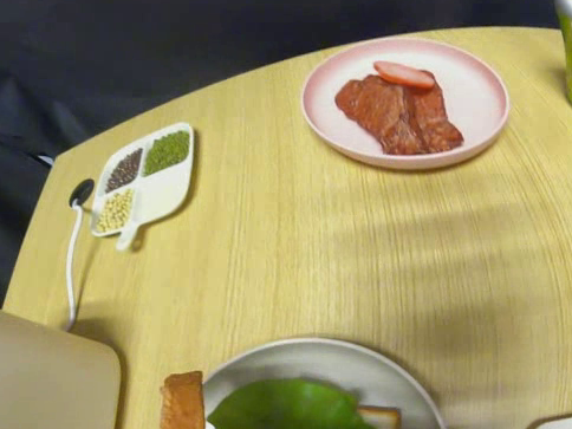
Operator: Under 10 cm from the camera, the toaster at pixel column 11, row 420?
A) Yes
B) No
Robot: B)
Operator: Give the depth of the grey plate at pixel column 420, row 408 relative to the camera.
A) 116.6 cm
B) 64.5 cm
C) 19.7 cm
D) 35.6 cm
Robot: C)
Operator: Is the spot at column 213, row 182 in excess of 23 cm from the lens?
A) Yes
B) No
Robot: A)
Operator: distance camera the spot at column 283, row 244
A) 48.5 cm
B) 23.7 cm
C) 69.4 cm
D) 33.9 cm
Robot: D)
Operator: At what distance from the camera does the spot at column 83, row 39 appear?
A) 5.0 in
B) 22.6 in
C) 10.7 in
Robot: B)
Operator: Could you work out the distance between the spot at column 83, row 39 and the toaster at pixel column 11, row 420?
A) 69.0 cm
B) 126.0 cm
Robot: A)
